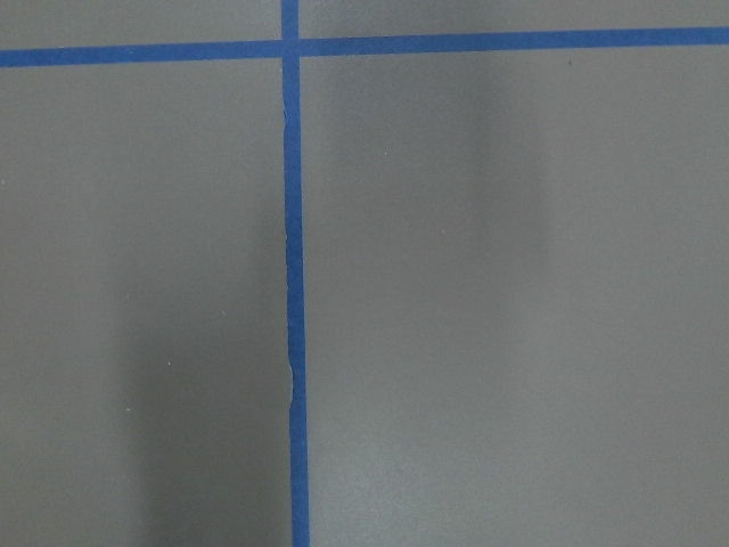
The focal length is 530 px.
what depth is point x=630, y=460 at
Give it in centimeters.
30.4

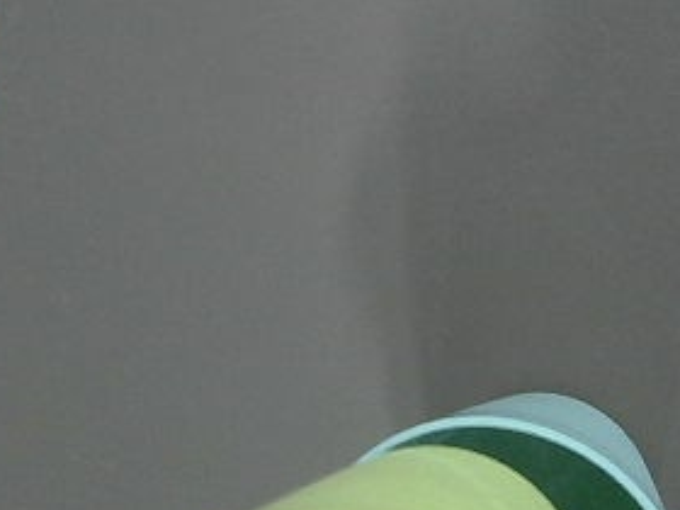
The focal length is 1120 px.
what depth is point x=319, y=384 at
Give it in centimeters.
31.7

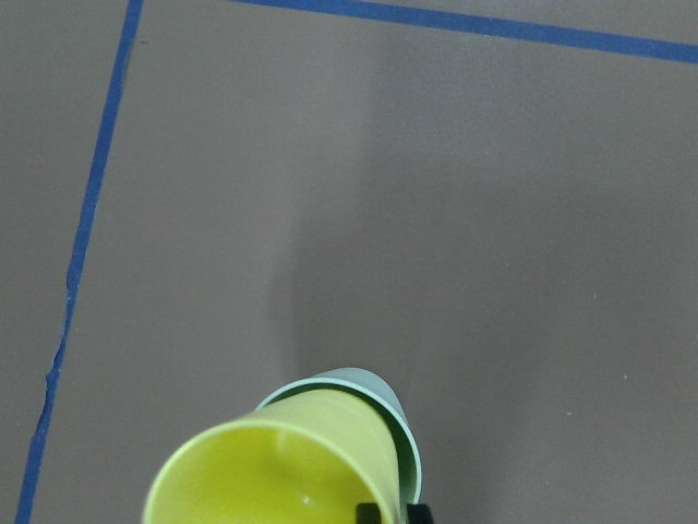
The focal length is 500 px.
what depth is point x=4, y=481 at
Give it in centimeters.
32.1

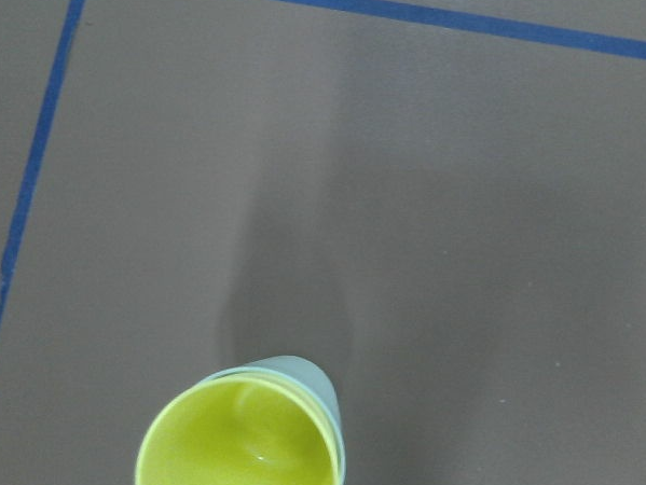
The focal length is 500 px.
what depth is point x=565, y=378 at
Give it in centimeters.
27.5

